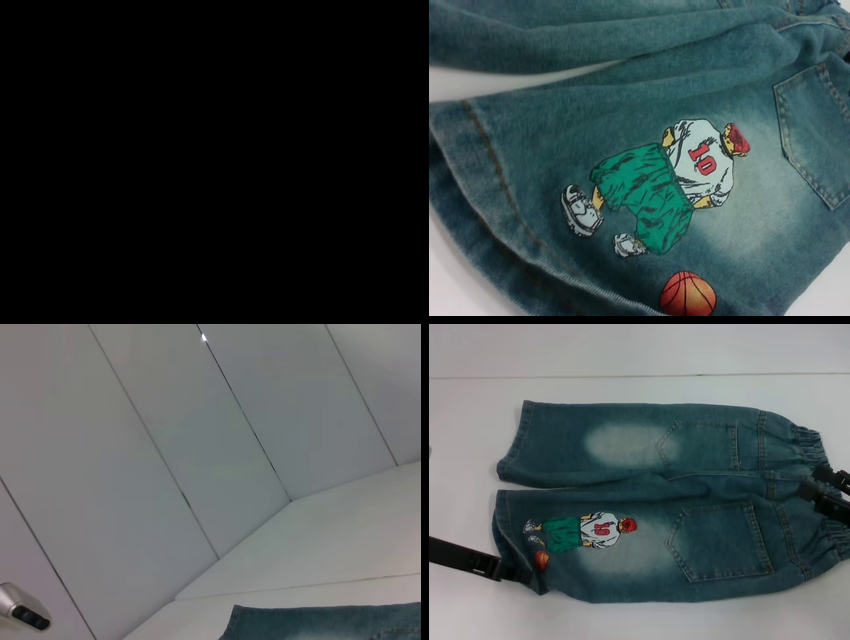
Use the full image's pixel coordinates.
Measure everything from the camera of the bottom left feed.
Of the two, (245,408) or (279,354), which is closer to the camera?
(279,354)

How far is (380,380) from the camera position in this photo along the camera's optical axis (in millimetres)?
1005

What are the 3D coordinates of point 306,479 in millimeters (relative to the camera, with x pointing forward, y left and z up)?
(1264, -292, 13)

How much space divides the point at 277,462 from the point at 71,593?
74.2 centimetres

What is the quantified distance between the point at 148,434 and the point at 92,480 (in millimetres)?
209

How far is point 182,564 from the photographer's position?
1.049 m

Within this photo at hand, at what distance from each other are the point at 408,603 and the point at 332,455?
30.98 inches

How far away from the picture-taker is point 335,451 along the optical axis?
1.162 meters

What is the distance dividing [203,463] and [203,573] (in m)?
0.321

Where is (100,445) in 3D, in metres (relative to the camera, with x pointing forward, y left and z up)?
(1.009, 0.285, 0.096)

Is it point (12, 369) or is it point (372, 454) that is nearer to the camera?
point (12, 369)

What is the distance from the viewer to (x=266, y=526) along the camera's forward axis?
1207 millimetres

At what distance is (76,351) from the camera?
1.031 meters

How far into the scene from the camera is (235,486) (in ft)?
4.002

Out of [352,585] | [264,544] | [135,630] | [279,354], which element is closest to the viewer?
[352,585]

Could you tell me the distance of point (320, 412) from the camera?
1.147 metres

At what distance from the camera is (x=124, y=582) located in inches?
37.46

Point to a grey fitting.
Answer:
[23, 609]
